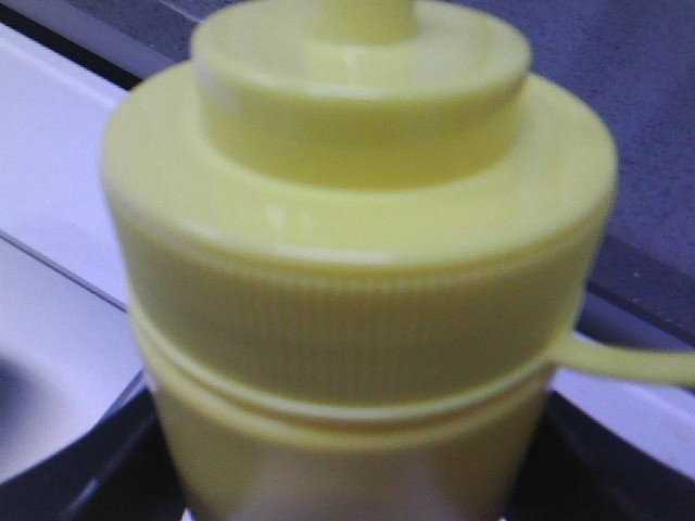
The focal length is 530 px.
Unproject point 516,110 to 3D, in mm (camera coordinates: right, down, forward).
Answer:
(20, -16, 63)

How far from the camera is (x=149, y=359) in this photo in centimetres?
6.7

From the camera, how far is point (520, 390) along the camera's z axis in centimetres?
7.0

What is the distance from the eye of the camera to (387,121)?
0.166 ft

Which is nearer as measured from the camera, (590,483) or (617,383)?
(590,483)

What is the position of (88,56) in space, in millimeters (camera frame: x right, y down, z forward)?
(-191, -143, 403)

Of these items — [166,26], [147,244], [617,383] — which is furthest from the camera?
[617,383]

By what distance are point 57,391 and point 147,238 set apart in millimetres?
230

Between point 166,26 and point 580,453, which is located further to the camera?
point 166,26

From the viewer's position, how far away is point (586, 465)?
0.215 feet

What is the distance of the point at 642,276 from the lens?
310 millimetres

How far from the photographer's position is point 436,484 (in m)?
0.07

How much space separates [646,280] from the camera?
31.1 centimetres

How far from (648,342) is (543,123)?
0.36 m

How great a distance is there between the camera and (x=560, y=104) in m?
0.22

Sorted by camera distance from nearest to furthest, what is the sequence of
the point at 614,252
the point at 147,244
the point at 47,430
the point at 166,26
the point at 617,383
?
the point at 147,244, the point at 47,430, the point at 614,252, the point at 166,26, the point at 617,383

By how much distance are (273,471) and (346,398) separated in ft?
0.04

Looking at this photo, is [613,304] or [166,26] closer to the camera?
[166,26]

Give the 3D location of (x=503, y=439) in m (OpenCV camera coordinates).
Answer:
(0.021, 0.025, 0.070)

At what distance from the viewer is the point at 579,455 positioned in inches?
2.66

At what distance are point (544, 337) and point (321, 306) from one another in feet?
0.14
